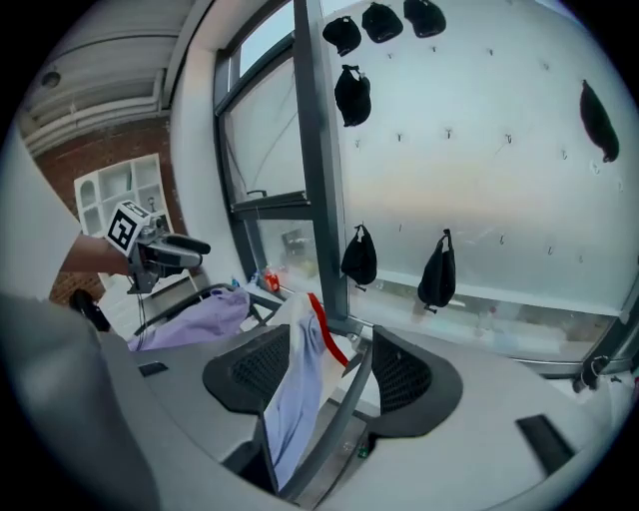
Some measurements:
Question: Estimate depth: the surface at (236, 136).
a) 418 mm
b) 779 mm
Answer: b) 779 mm

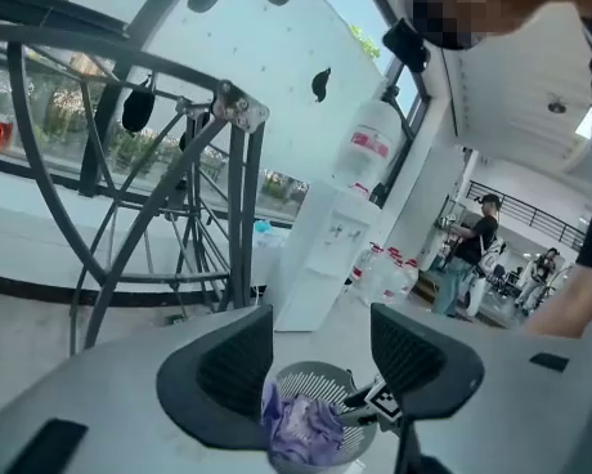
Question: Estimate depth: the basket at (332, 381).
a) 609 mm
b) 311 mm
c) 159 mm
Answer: a) 609 mm

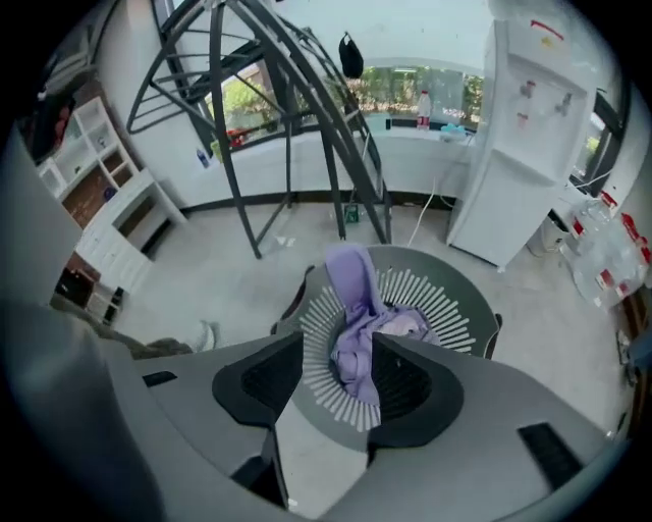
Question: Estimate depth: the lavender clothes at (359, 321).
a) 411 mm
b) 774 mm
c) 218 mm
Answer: a) 411 mm

